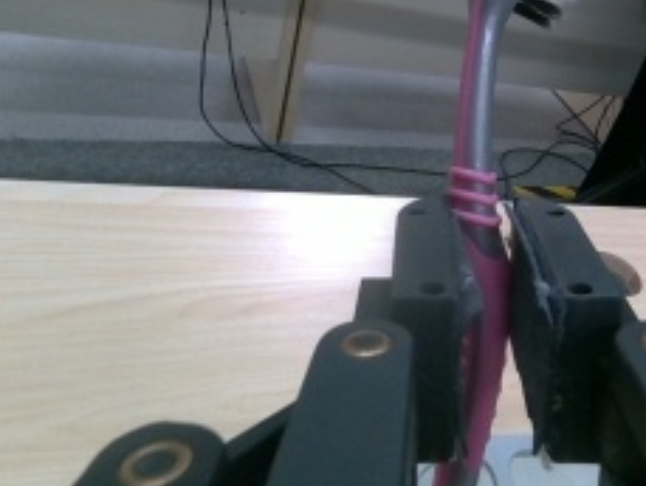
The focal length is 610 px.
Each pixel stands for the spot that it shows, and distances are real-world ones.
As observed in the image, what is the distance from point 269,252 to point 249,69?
1.199 meters

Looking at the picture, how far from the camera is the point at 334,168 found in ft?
5.353

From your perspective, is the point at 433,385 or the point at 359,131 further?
the point at 359,131

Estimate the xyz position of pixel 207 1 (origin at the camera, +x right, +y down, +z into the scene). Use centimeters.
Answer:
(-24.5, -52.1, 134.8)

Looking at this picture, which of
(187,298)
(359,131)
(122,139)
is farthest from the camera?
(359,131)

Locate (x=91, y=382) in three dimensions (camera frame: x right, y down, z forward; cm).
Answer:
(-11.0, 6.7, 32.2)

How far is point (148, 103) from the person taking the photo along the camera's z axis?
61.99 inches

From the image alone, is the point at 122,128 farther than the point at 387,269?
Yes

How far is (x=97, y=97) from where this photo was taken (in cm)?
157.3

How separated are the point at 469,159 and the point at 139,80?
5.152 feet

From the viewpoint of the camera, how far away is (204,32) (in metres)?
1.401

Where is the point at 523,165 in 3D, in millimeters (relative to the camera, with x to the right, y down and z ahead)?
(659, -255, 1937)

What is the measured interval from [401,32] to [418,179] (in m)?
0.402

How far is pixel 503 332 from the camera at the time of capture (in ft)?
0.319

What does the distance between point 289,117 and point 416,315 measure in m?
1.583

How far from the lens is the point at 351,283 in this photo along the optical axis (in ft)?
1.319

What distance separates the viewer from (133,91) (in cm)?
156.4

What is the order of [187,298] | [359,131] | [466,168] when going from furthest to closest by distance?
[359,131], [187,298], [466,168]

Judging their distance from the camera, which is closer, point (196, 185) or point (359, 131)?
point (196, 185)

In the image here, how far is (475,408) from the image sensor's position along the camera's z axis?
0.325ft

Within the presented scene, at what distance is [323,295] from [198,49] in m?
1.180

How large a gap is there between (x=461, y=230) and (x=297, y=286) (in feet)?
0.975

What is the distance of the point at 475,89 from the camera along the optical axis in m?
0.100
